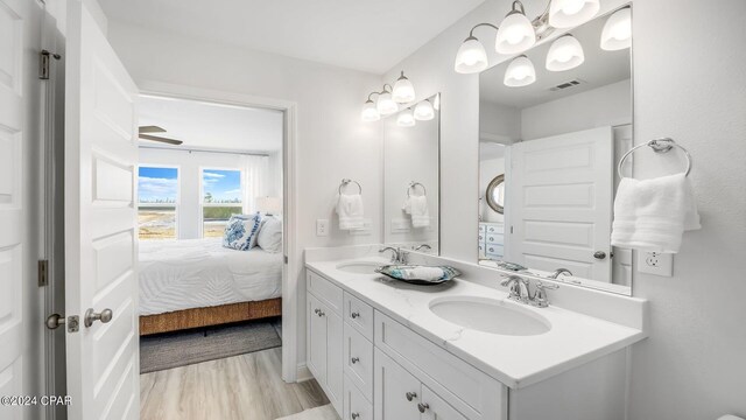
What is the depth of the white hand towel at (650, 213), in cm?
95.2
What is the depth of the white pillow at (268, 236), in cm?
356.8
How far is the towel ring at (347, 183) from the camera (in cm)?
245.3
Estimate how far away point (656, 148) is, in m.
1.041
